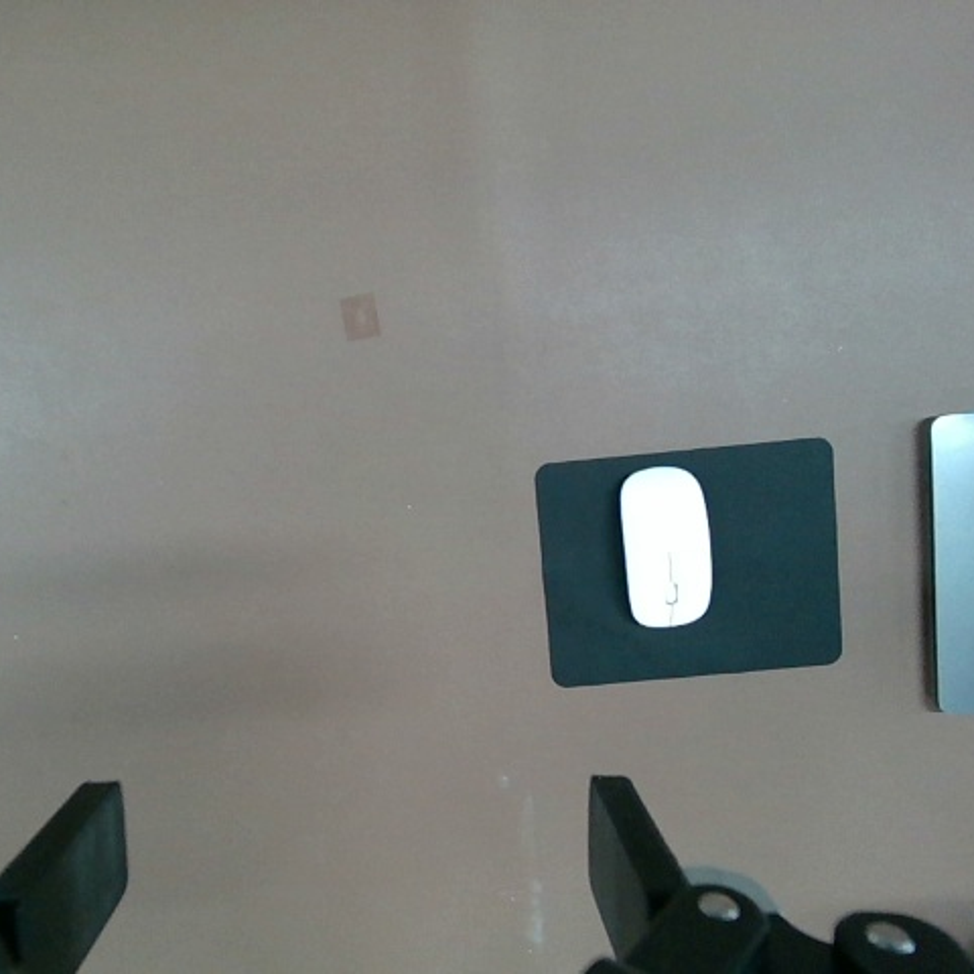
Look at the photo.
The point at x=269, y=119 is 0.0 in above the table.
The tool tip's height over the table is 15.7 in.
